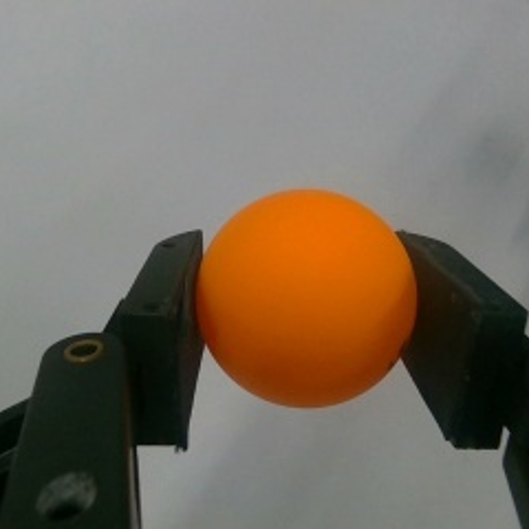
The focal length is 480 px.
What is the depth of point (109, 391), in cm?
6.3
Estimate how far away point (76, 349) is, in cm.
7.3
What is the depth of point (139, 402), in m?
0.079
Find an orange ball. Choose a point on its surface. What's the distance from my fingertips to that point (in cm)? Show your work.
Where the fingertips would meet: pixel (291, 273), depth ≈ 11.2 cm
Orange ball: pixel (305, 276), depth ≈ 8.3 cm
Forward = object depth - fingertip depth = 8.3 - 11.2 = -2.9 cm
Right of the fingertips ≈ 0.0 cm
Down from the fingertips ≈ 0.0 cm
Total distance = sqrt(forward^2 + right^2 + down^2) = sqrt((-2.9)^2 + 0.0^2 + 0.0^2) = 2.9 cm
